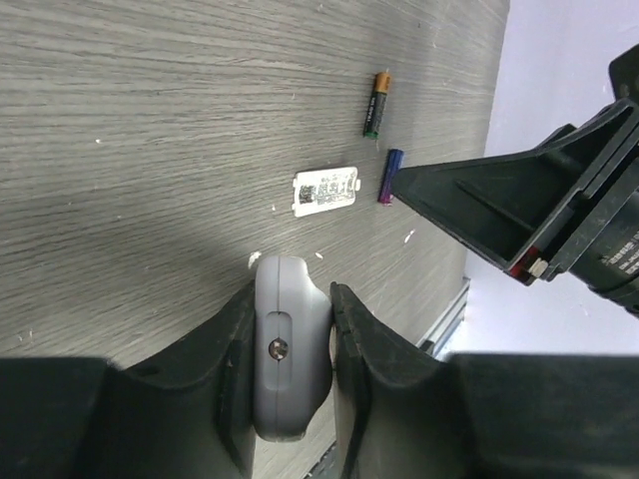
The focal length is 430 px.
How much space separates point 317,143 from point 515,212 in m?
0.113

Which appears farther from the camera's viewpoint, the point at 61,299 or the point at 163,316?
the point at 163,316

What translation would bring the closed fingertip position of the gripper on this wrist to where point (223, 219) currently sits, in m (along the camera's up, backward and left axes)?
(0.028, -0.039, 0.033)

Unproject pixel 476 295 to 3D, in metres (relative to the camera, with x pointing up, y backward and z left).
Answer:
(-0.094, -0.723, -0.260)

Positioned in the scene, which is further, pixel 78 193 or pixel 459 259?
pixel 459 259

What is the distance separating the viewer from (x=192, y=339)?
3.66 inches

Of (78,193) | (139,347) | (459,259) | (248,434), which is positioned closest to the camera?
(248,434)

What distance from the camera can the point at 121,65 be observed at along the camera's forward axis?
0.133 meters

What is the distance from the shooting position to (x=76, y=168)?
0.417 ft

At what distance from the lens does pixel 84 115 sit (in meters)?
0.126

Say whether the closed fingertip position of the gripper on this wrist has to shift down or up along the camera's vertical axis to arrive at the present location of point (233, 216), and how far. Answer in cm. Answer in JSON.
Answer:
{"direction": "up", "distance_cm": 2.9}

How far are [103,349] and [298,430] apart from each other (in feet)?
0.265

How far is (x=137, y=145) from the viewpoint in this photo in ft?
0.472

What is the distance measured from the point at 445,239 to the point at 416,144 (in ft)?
0.617

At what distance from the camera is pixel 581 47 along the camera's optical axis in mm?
560

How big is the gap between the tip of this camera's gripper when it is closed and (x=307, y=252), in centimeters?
10.7

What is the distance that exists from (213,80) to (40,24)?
0.213ft

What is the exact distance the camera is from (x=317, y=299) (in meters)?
0.119

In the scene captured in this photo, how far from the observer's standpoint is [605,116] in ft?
0.700

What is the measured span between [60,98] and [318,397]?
4.33 inches

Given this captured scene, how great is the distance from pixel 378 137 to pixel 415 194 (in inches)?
3.25

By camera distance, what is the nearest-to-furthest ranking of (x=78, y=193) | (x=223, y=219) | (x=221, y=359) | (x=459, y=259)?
(x=221, y=359), (x=78, y=193), (x=223, y=219), (x=459, y=259)

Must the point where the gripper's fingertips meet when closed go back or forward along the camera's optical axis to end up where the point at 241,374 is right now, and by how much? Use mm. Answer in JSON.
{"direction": "back", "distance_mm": 57}

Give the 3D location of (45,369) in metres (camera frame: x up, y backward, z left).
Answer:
(-0.010, -0.033, 0.022)

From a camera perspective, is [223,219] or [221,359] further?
[223,219]

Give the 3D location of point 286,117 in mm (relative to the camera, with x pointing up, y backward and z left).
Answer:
(60, -212, 17)

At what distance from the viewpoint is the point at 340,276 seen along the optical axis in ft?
0.996
